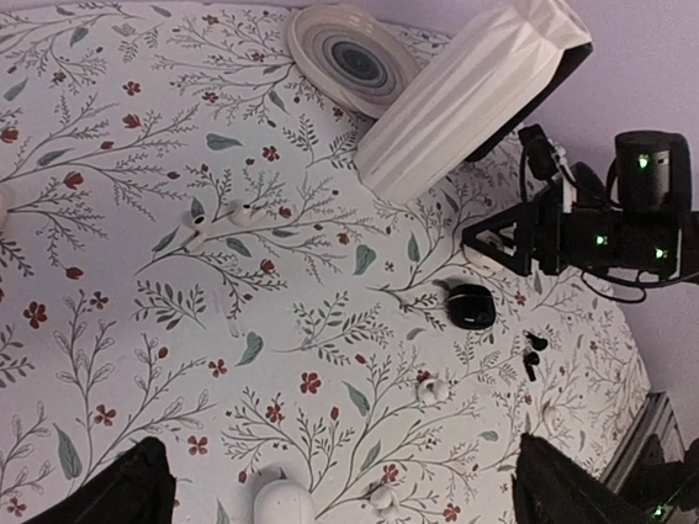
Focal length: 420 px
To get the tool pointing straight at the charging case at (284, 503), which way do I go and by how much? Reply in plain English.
3.6 centimeters left and 15.1 centimeters down.

